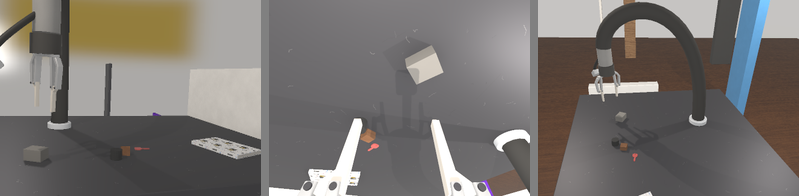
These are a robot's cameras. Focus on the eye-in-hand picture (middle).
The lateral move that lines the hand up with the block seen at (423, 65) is 0.039 metres to the right.
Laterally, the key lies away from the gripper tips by 0.073 metres to the left.
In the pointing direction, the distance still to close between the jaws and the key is 0.129 metres.
